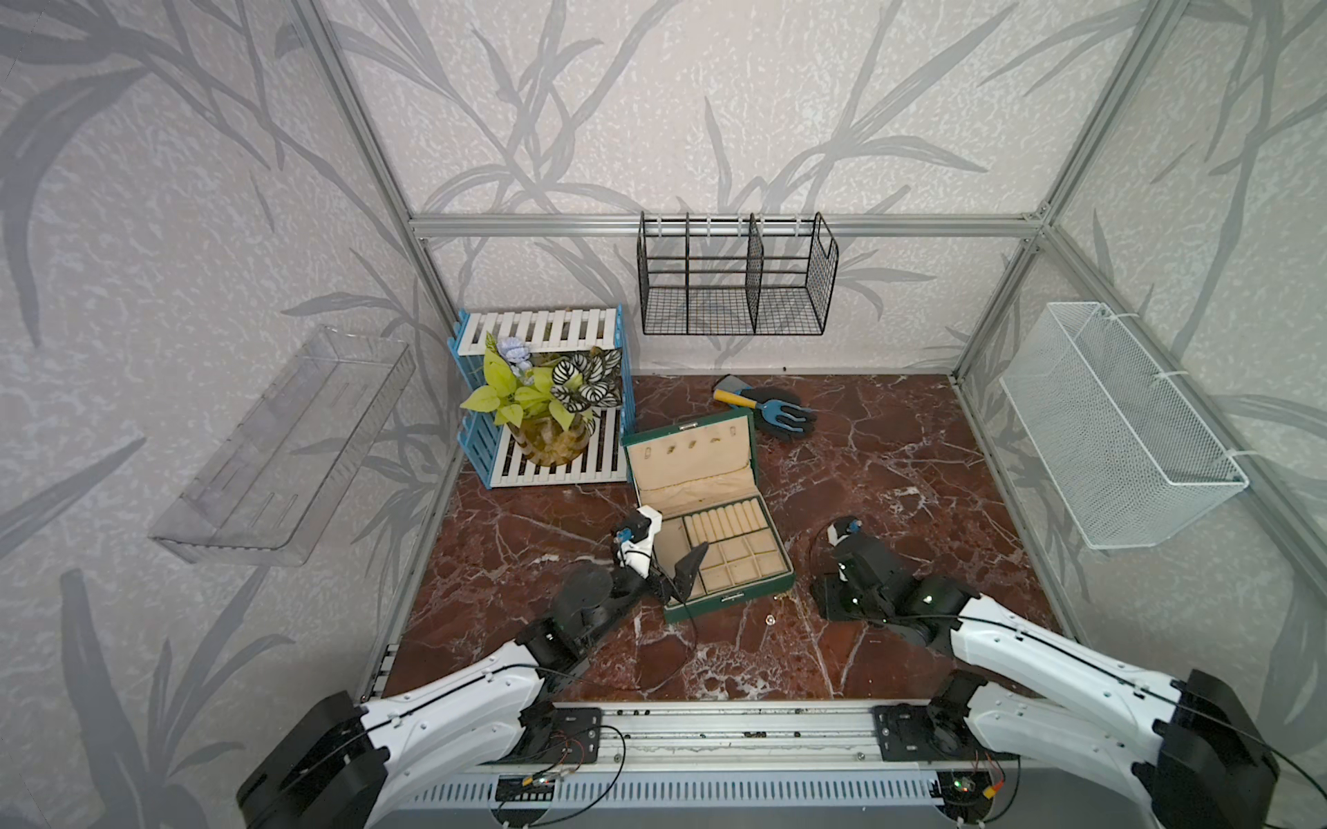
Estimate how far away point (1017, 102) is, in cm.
82.4
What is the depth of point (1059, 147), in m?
0.88
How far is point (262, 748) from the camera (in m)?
0.67
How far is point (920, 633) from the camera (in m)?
0.58
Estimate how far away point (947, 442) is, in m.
1.10
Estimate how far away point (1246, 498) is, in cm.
60.0
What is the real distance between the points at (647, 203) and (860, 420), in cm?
64.6
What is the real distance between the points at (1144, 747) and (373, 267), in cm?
118.5
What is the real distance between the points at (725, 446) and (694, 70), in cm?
60.6
